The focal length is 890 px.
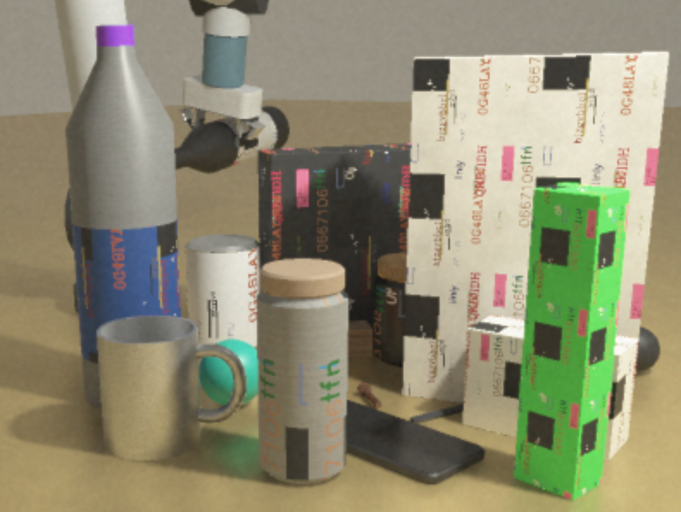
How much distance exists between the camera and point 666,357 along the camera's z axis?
2.920 ft

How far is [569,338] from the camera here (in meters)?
0.58

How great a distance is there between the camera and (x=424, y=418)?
71.7cm

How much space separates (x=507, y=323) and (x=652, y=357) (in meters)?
0.19

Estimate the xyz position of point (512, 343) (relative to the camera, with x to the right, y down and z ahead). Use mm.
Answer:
(128, 66, 680)

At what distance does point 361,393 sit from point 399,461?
0.479 ft

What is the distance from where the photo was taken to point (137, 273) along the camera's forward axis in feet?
2.31

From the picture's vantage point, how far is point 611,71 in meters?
0.68

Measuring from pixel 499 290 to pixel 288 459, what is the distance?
23.7 centimetres

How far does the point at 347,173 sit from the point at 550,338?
1.101ft

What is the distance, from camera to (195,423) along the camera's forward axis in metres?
0.66

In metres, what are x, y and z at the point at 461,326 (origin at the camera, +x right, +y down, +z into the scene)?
(0.098, 0.059, 0.747)

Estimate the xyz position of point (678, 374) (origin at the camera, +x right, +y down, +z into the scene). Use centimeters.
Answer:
(30.4, 10.9, 84.2)

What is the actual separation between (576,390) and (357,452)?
0.533 ft

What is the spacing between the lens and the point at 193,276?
86.1cm

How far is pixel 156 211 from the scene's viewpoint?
705 millimetres

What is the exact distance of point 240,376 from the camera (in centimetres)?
65.2
